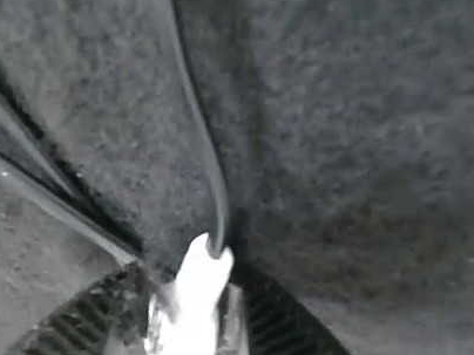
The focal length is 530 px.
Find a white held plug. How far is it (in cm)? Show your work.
Location: (189, 334)
Edge pixels: (149, 310), (219, 320)
Size in pixels = sqrt((219 - 149)**2 + (320 - 310)**2) = 71 px
Physical size ~ 1.7 cm
Depth = focal length * physical size / size in pixels = 530 * 1.7 / 71 = 12.7 cm
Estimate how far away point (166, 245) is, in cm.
12.6
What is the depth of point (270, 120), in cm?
9.0
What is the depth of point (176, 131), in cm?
9.8
